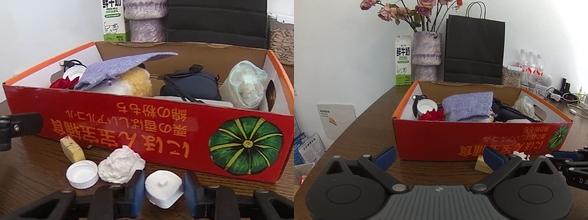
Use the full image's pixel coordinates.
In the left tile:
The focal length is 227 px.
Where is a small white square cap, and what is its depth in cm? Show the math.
Location: (164, 190)
Edges: (149, 201), (176, 174)
Size in pixels = √((176 - 149)² + (201 - 174)²) = 38 px
Actual size ≈ 2.5 cm
Depth = focal length · actual size / size in pixels = 227 · 2.5 / 38 = 14.9 cm
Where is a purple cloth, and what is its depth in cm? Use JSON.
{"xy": [121, 66], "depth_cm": 25.6}
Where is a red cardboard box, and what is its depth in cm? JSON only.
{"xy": [164, 133], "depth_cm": 18.7}
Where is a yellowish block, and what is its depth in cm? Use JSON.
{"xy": [72, 148], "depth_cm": 20.4}
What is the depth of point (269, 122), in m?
0.152
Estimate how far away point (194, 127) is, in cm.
17.5
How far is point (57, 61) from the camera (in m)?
0.324
